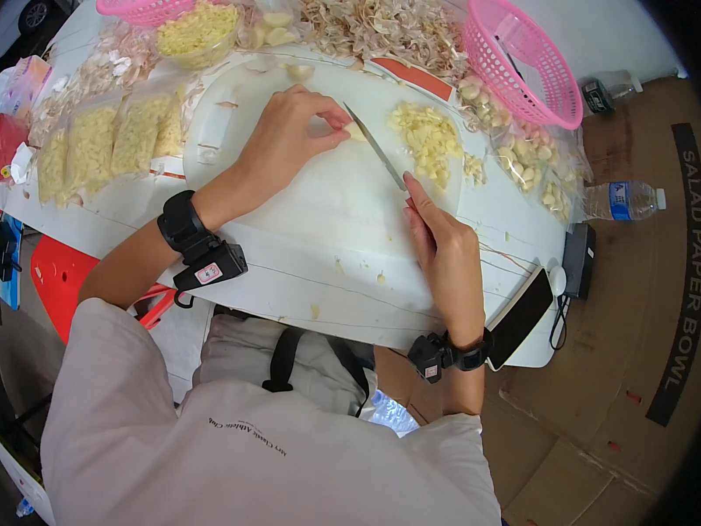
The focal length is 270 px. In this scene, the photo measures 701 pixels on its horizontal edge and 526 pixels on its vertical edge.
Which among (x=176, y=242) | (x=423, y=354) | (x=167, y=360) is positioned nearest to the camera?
(x=176, y=242)

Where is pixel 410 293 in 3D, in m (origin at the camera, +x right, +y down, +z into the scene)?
(0.069, 0.035, 0.302)

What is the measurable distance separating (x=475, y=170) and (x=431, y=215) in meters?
0.144

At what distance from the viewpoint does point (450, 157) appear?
0.955ft

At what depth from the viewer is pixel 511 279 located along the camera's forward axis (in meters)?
0.342

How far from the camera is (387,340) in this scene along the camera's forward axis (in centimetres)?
30.2

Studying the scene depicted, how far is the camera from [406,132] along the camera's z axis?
0.916 ft

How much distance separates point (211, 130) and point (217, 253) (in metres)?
0.141

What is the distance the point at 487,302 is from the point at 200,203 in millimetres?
361

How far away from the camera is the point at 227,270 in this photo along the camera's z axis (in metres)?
0.222

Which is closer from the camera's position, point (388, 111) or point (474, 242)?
point (474, 242)

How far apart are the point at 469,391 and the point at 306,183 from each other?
0.326 m

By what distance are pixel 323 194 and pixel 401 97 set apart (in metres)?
0.161

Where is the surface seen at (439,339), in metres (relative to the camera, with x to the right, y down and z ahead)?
(0.104, 0.087, 0.289)

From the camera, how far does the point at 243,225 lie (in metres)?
0.256

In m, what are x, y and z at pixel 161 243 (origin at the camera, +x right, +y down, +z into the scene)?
(-0.167, -0.018, 0.195)

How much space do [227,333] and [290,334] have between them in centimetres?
11.0

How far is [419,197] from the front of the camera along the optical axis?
0.242 m

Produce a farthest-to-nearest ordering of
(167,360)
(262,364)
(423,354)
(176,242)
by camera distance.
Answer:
1. (167,360)
2. (262,364)
3. (423,354)
4. (176,242)

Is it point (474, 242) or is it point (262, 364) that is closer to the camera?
point (474, 242)

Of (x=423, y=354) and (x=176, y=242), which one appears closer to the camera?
(x=176, y=242)

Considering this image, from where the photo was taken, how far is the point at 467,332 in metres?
0.255

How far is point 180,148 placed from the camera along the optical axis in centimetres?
22.4
